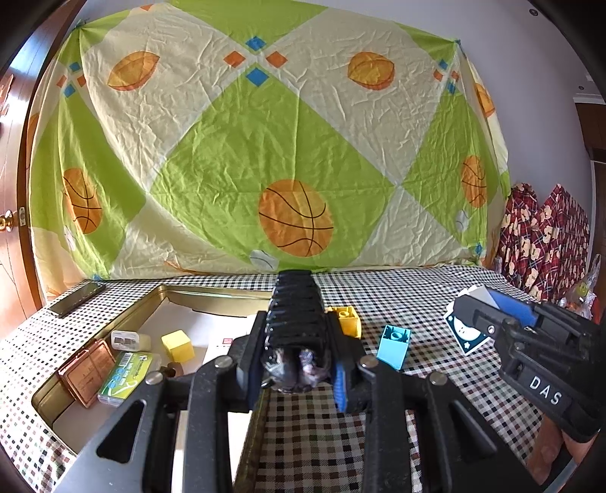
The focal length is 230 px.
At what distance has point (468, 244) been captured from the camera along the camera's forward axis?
22.04 inches

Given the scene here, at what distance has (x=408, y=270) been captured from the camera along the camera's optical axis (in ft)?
1.772

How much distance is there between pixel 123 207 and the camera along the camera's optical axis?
0.397m

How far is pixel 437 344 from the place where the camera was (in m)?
0.265

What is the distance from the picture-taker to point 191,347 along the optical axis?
0.233m

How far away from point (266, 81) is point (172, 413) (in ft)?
1.717

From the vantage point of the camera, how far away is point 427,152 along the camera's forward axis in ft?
1.556

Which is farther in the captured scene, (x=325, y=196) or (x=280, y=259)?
(x=280, y=259)

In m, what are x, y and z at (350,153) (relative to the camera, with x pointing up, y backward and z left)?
(0.223, -0.447, -0.114)

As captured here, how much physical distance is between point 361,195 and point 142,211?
48.2 cm

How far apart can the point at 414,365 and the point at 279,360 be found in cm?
23.3

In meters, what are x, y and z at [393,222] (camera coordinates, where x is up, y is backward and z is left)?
(0.087, -0.507, -0.229)

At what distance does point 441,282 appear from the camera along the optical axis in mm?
467

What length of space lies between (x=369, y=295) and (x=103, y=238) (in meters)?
0.594

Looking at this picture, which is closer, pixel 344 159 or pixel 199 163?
pixel 199 163

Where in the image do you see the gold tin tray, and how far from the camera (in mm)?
(212, 294), 327 mm

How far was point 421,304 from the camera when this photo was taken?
1.241 feet

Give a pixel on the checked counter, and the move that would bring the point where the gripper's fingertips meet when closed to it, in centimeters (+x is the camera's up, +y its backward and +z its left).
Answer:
[398,288], offset (-2.7, -31.9, -21.4)
